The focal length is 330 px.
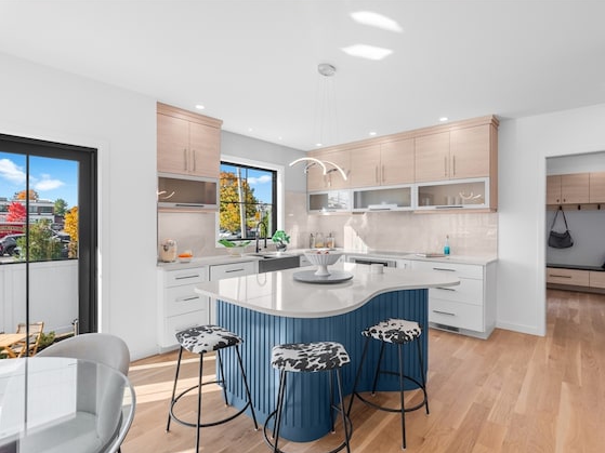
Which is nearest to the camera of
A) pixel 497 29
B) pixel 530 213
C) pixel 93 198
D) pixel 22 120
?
pixel 497 29

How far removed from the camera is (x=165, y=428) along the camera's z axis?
84.8 inches

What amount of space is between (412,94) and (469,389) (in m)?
2.63

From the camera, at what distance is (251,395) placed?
2.22 meters

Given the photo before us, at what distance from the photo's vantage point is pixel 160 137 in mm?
3517

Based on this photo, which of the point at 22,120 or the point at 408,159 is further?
the point at 408,159

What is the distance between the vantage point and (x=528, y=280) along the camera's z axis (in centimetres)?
381

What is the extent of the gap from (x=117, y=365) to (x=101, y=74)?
2438mm

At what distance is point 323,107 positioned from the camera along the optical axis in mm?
3570

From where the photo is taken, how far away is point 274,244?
202 inches

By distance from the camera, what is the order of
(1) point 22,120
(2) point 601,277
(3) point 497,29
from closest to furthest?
1. (3) point 497,29
2. (1) point 22,120
3. (2) point 601,277

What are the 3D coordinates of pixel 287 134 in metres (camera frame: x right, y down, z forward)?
(-0.21, -1.27, 4.64)

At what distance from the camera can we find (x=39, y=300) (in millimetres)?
2829

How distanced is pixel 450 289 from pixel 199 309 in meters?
2.82

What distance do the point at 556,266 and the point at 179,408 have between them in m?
6.88

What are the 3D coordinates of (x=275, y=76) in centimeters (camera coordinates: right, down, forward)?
(-23, -127, 283)

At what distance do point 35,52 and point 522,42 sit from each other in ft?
11.4

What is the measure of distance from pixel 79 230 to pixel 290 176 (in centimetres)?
310

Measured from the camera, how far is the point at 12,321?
270cm

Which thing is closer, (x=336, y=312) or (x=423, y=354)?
(x=336, y=312)

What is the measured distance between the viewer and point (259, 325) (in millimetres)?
2146

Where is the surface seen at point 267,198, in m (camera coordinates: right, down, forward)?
(-0.54, -0.44, 5.24)

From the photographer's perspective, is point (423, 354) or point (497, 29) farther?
point (423, 354)
